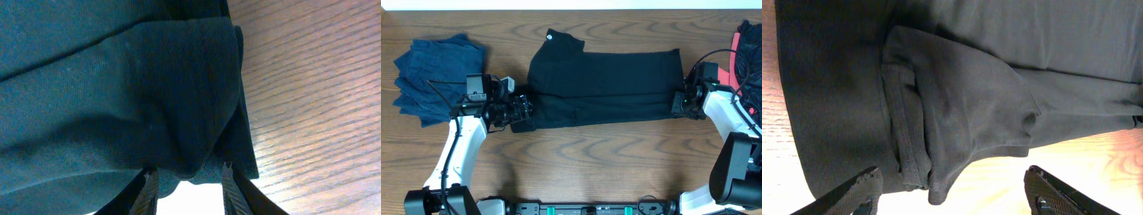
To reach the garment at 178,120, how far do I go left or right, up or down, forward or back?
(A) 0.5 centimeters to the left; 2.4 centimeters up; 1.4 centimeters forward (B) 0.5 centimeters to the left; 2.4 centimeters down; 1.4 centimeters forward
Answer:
(A) 0.5 centimeters to the left; 2.4 centimeters up; 1.4 centimeters forward
